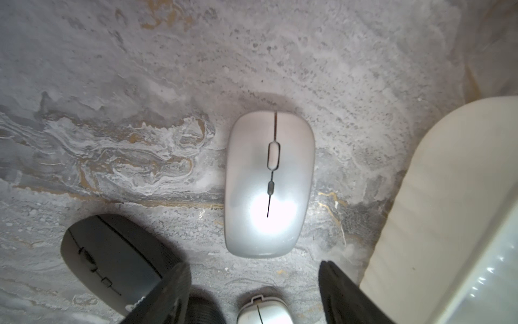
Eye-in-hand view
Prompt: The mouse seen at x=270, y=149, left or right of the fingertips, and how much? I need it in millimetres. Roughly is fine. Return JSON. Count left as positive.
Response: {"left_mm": -10}

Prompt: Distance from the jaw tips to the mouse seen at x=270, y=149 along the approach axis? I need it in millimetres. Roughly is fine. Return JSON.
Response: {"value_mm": 43}

